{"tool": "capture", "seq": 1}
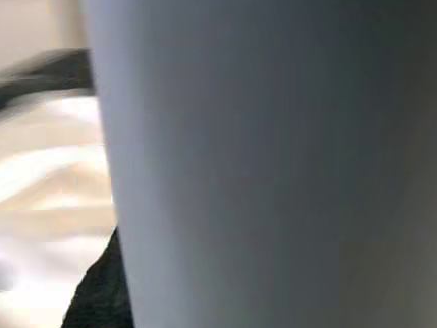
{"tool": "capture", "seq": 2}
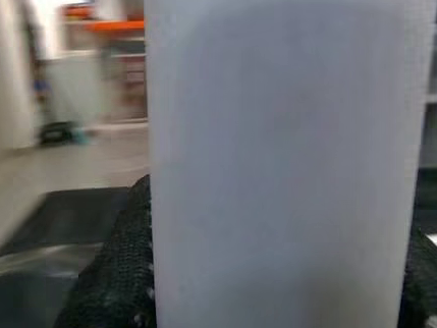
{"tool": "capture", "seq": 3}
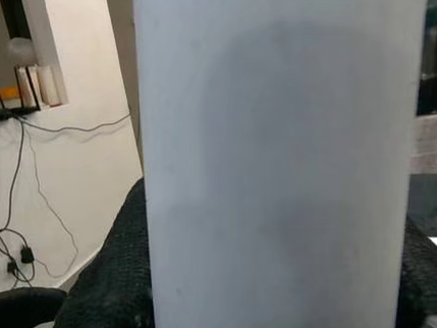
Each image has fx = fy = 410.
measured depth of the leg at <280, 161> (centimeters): 5.6
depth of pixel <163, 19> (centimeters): 5.7
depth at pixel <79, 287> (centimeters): 6.4
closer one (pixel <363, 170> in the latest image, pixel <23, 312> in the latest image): pixel <363, 170> in the latest image
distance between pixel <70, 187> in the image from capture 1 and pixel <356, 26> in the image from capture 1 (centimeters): 41.6
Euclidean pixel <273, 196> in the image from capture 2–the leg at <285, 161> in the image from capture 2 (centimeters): 0.5
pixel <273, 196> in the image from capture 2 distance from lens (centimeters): 5.2
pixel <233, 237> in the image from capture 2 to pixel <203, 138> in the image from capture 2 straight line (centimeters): 1.3
